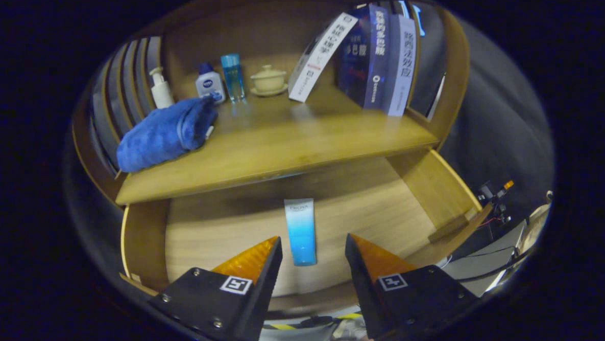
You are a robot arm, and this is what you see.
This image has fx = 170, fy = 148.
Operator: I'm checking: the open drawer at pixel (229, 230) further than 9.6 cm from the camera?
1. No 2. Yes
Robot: 2
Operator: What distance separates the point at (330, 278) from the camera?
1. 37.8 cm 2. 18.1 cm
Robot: 2
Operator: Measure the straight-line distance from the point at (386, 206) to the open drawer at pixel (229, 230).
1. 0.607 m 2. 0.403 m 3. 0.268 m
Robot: 3
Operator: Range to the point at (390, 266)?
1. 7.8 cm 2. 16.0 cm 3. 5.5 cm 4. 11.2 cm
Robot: 1
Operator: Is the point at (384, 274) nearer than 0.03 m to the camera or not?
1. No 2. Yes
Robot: 1
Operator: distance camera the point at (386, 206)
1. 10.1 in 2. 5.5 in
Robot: 1
